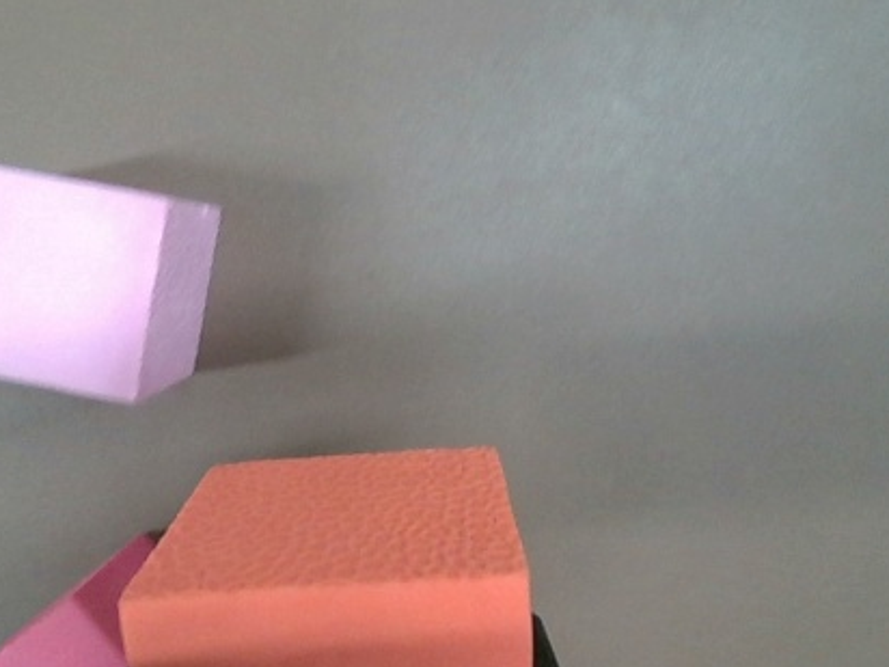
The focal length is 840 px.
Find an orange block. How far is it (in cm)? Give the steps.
Location: (326, 616)
Edge pixels: (129, 666), (528, 651)
Size in pixels = √((528 − 129)² + (666 − 651)²) = 399 px
Physical size ≈ 5.9 cm
Distance = focal length × physical size / size in pixels = 840 × 5.9 / 399 = 12.4 cm
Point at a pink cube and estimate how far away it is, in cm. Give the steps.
Location: (72, 281)
Edge pixels: (53, 386), (88, 182)
Size in pixels = √((88 − 53)² + (386 − 182)²) = 207 px
Physical size ≈ 5.9 cm
Distance = focal length × physical size / size in pixels = 840 × 5.9 / 207 = 23.9 cm
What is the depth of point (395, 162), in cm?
28.6
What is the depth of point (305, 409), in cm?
29.6
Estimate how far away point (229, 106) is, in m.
0.286
